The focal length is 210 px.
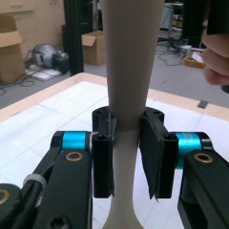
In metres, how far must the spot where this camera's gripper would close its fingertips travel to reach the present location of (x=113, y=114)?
0.031

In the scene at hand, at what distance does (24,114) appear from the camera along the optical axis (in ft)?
1.651

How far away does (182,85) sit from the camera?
2.304 meters

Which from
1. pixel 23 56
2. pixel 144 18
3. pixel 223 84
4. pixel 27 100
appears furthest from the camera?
pixel 23 56

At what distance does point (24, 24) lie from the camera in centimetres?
272.1

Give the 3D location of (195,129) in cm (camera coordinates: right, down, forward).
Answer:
(18.2, 3.3, 47.5)

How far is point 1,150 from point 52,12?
320.9 centimetres

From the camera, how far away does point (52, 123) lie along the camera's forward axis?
0.474 metres

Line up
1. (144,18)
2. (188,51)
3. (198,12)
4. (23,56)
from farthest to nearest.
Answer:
(188,51) > (23,56) > (198,12) > (144,18)

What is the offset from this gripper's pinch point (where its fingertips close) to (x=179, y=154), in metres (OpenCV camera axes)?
(0.017, 0.006, -0.042)

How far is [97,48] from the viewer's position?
2683 mm

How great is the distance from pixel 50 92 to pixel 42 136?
24.2 centimetres

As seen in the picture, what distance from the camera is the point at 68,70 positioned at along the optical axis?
2510 millimetres

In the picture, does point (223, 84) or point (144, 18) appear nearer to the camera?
point (144, 18)

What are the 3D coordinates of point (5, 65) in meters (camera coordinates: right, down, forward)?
(-1.154, -0.519, 2.132)

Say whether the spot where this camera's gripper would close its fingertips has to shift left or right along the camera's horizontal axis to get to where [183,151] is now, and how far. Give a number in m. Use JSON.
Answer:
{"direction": "right", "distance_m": 0.019}

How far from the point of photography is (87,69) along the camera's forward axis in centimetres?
268.5

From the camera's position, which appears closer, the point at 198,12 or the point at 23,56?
the point at 198,12

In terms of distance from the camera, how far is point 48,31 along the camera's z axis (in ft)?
10.109

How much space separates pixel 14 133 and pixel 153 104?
0.352m

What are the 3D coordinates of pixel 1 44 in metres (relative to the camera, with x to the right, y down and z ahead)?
(-1.107, -0.686, 1.971)

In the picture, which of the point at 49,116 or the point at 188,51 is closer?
the point at 49,116

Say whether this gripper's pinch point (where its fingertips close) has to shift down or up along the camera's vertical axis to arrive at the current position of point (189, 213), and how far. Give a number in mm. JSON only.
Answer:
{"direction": "down", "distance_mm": 25}

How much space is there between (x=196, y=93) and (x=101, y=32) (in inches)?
60.12

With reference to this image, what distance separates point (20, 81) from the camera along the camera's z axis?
2.286 meters

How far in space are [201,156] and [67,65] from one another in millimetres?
2559

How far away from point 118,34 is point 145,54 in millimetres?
11
